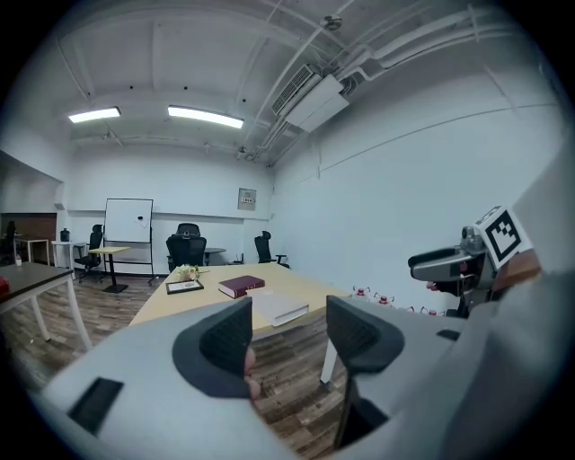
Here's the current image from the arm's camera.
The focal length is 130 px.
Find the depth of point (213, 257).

roughly 2.869 meters

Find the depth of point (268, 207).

roughly 3.497 meters

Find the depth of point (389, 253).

roughly 1.158 meters

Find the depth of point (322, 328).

roughly 1.332 meters

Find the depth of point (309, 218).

roughly 2.244 meters

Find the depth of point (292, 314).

roughly 0.453 meters

